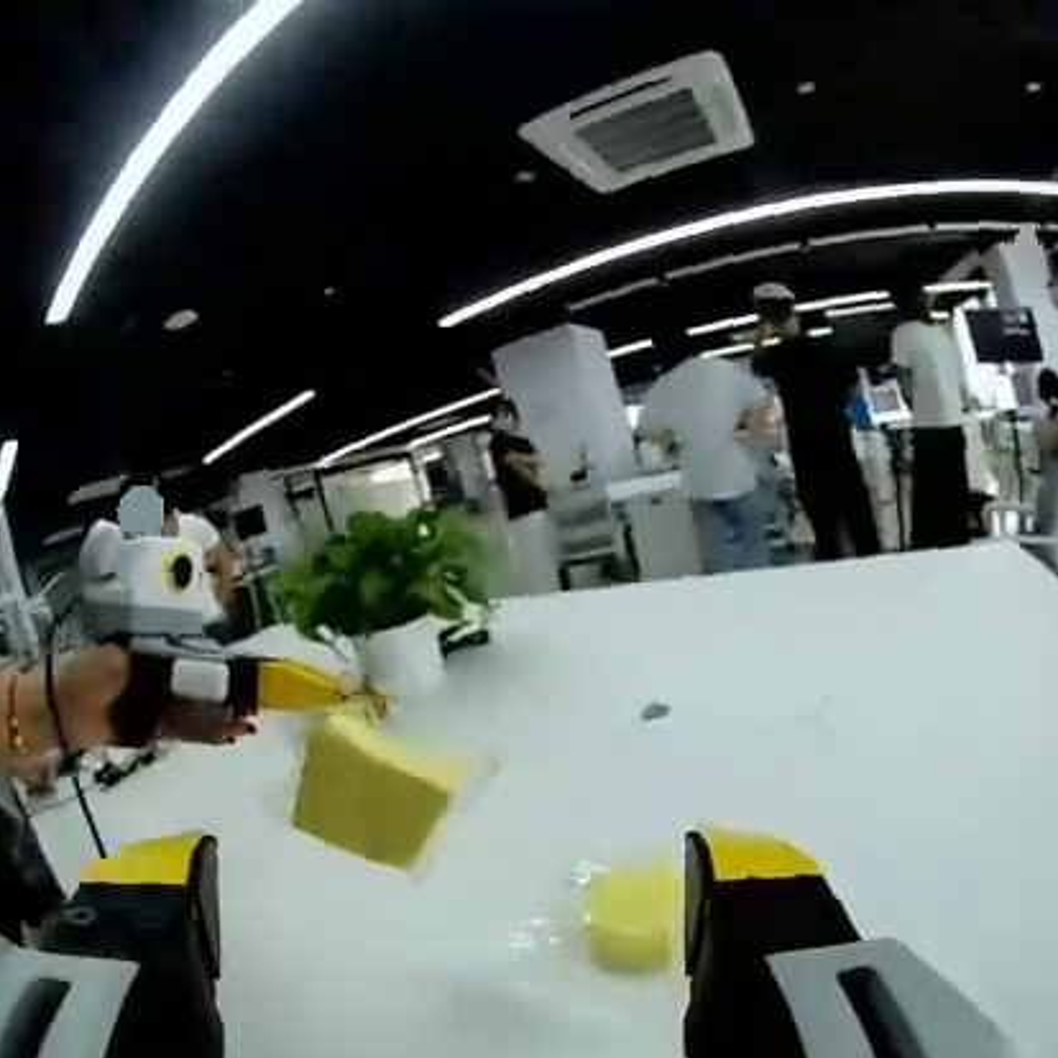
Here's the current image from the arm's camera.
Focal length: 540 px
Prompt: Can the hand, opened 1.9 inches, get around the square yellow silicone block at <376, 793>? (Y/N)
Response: N

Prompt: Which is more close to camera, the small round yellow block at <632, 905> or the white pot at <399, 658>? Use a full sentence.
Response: Out of the small round yellow block at <632, 905> and the white pot at <399, 658>, closest to the camera is the small round yellow block.

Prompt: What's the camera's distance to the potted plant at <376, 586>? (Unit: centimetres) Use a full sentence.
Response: Looking through the camera, the potted plant at <376, 586> is about 79.5 centimetres away.

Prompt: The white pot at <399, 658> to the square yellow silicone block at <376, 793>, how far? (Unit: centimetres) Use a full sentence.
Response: distance from the white pot at <399, 658> to the square yellow silicone block at <376, 793> is roughly 60.4 centimetres

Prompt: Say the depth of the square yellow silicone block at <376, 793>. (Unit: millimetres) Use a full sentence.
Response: Looking through the camera, the square yellow silicone block at <376, 793> is about 288 millimetres away.

